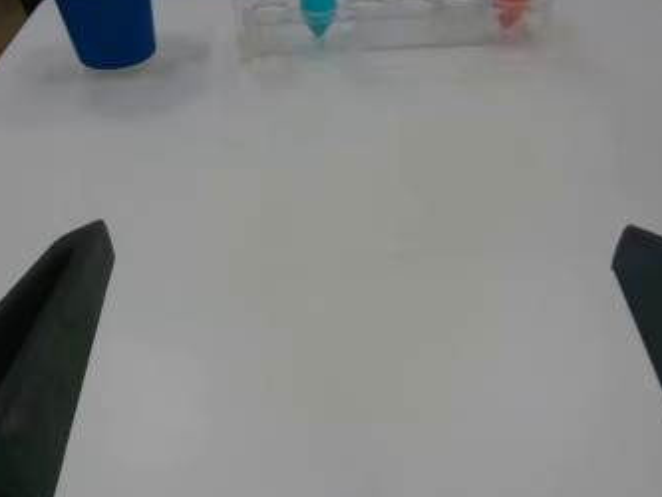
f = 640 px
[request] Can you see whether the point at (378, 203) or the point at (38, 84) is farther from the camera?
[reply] point at (38, 84)
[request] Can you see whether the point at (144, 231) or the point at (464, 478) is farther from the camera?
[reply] point at (144, 231)
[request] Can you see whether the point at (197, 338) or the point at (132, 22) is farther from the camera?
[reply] point at (132, 22)
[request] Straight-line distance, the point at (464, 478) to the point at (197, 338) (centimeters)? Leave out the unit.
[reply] 13.2
